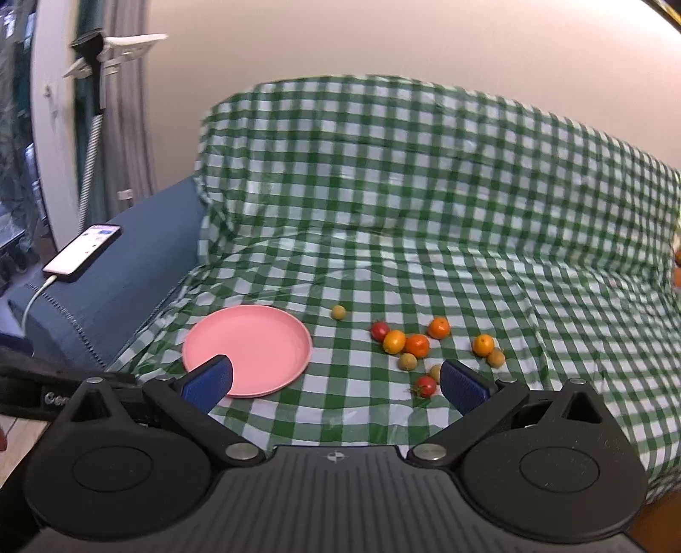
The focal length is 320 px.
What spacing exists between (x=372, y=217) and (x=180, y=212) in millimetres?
468

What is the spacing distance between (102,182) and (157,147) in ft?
1.03

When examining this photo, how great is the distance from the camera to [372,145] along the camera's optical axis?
75.9cm

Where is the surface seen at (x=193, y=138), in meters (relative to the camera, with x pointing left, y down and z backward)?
(0.523, -0.535, -0.992)

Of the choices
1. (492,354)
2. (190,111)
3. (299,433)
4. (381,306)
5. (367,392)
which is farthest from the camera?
(190,111)

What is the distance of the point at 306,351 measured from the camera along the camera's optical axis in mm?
481

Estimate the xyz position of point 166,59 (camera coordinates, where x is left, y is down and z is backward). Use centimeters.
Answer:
(62.4, -82.9, -82.5)

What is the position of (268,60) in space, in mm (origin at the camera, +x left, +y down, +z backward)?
(216, -717, -819)

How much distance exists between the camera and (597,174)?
27.04 inches

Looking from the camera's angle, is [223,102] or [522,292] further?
[223,102]

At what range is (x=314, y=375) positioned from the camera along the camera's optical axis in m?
0.47

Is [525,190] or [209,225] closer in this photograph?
[209,225]

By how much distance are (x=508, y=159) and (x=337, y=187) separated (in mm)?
478

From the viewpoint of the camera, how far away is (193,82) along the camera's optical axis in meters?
0.88

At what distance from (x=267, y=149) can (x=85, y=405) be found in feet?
2.70

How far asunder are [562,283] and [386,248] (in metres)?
0.51

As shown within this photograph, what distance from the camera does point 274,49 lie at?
31.30 inches

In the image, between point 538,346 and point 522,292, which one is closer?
point 538,346

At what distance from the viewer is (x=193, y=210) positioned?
0.64 metres

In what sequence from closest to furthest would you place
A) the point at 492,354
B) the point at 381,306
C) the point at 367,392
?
the point at 367,392 → the point at 492,354 → the point at 381,306

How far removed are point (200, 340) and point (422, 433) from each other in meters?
0.36

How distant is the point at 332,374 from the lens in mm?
470

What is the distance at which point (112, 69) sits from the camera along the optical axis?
0.58 meters
